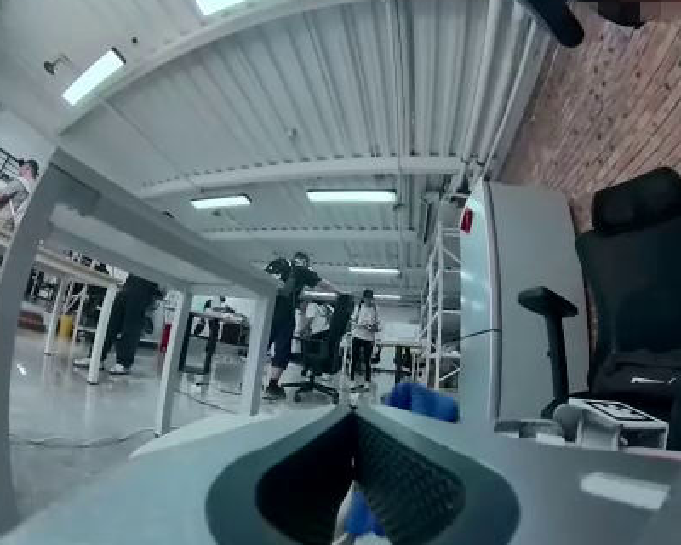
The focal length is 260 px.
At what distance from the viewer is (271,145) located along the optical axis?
3.034m

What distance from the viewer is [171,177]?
149.72 inches

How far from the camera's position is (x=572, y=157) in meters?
1.105

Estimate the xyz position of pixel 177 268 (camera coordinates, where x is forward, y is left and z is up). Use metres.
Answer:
(0.866, 0.600, 0.018)

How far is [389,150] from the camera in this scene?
289.6 cm

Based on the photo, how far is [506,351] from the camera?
969mm

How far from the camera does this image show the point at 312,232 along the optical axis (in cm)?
463.5

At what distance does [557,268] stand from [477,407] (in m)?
0.786

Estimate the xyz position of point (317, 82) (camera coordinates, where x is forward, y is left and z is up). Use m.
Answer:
(2.148, 0.228, 1.813)

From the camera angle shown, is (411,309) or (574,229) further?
(411,309)

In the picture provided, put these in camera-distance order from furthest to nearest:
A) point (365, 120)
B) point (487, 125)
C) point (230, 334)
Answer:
point (230, 334) > point (365, 120) > point (487, 125)

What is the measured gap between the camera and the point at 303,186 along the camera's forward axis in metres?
3.731

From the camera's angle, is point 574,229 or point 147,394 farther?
point 147,394

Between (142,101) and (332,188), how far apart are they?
2.735 metres

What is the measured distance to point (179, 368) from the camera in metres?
2.763

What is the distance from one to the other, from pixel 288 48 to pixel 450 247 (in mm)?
2508

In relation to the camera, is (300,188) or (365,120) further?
(300,188)

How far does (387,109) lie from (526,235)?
6.464 feet

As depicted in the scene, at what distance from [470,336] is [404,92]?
2.251 m

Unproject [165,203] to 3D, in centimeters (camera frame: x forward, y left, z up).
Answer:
(427.7, 328.3, 131.1)

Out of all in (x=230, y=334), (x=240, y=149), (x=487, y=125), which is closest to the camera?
(x=487, y=125)

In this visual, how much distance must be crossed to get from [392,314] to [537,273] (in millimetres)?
4015

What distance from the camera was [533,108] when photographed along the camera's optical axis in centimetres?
150.1
